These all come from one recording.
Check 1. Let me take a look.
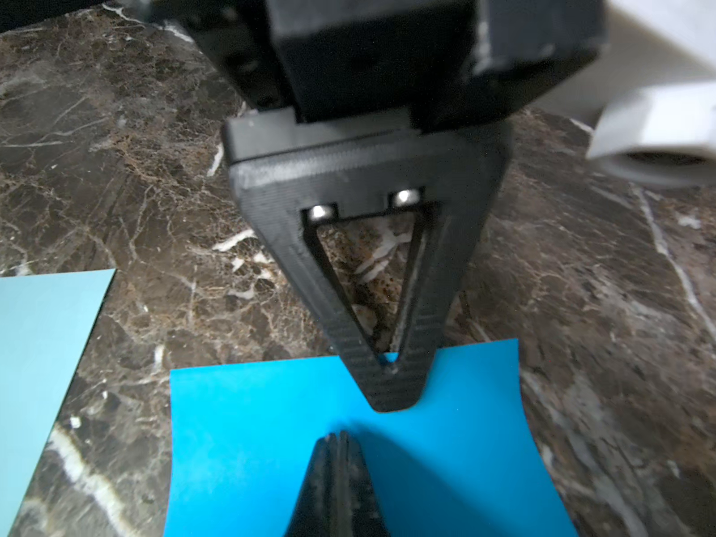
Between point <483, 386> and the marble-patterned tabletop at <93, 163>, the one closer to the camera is point <483, 386>.
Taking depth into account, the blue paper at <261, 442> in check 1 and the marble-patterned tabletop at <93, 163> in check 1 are 20.2 cm apart.
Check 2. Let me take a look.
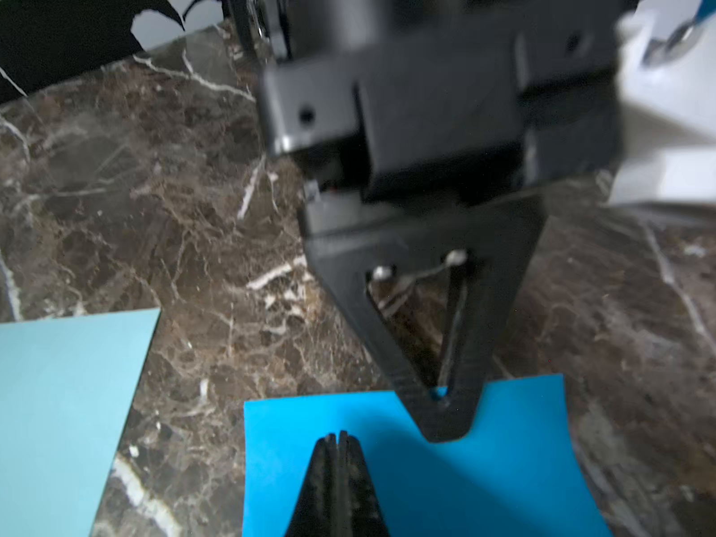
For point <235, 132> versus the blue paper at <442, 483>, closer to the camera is the blue paper at <442, 483>.
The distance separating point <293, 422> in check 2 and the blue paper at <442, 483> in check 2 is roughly 5.6 cm.
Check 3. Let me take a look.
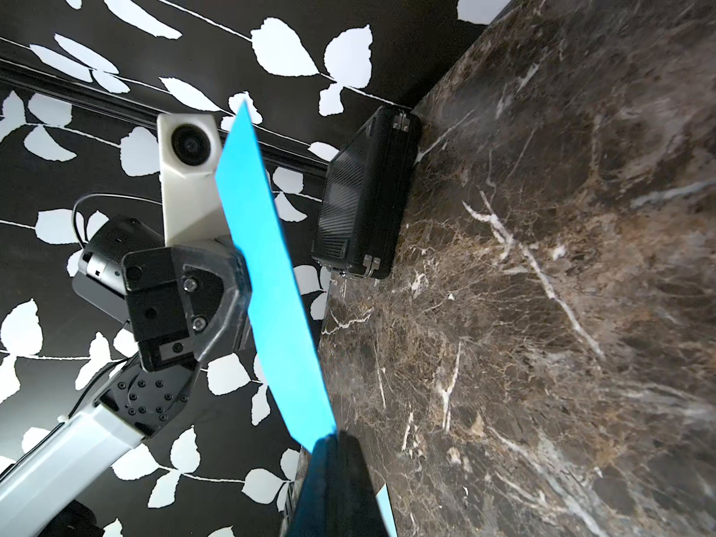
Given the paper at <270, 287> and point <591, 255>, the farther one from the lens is point <591, 255>.
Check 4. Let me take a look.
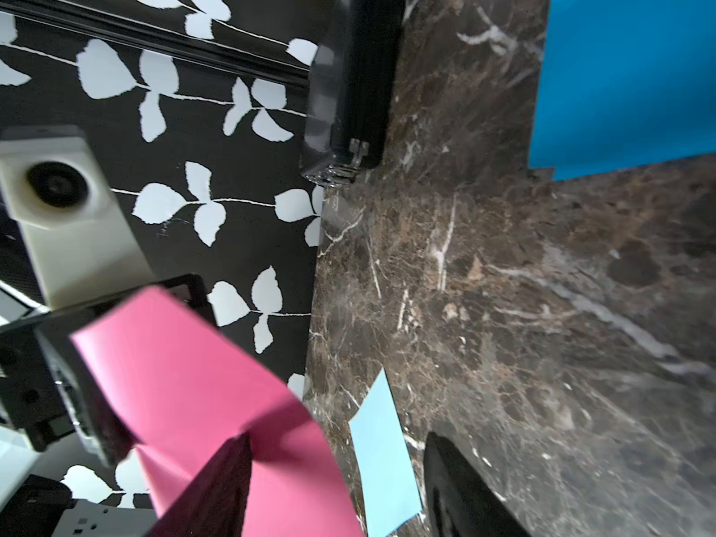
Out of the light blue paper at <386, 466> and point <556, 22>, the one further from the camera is the light blue paper at <386, 466>.
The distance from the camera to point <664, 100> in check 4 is 11.6 cm.
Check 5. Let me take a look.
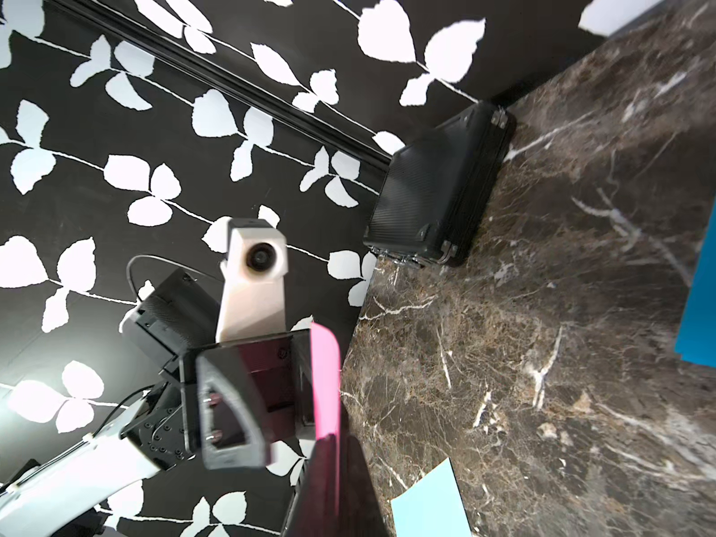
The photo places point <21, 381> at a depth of 54.1 cm.
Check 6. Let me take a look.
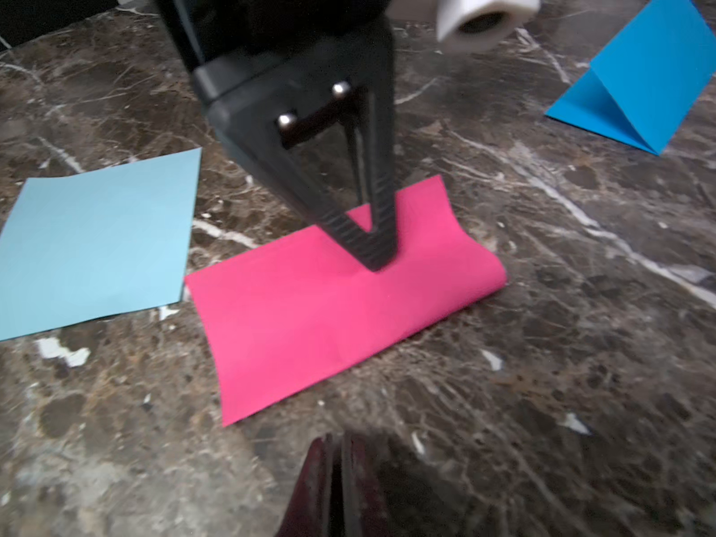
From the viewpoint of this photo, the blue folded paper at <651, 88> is 18.2 cm away.
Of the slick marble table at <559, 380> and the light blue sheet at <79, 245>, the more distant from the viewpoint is the light blue sheet.
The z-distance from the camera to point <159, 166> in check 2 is 23.1 cm.
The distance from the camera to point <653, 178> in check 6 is 16.6 cm.
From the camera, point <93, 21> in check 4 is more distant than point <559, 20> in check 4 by 41.3 cm.
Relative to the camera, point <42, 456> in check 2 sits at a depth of 11.5 cm.
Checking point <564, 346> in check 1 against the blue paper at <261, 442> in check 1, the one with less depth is the blue paper at <261, 442> in check 1.
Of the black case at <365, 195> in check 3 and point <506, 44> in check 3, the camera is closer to point <506, 44> in check 3.
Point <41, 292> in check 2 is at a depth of 16.4 cm.
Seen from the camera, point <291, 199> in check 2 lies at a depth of 20.1 cm.
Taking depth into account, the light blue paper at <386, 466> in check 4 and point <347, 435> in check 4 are 11.9 cm apart.
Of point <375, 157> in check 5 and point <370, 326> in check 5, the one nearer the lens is point <370, 326> in check 5.
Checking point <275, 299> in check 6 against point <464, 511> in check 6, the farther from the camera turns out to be point <275, 299> in check 6.
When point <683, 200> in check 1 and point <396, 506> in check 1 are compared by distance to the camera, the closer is point <396, 506> in check 1.
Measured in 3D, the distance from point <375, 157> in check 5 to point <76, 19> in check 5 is 68.7 cm.
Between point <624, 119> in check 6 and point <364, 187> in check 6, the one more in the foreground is point <364, 187> in check 6.
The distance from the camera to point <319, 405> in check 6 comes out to 10.9 cm.
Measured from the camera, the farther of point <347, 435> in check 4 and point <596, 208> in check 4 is point <347, 435> in check 4.
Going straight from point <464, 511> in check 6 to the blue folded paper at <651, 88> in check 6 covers 22.4 cm.
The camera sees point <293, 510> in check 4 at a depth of 9.2 cm.
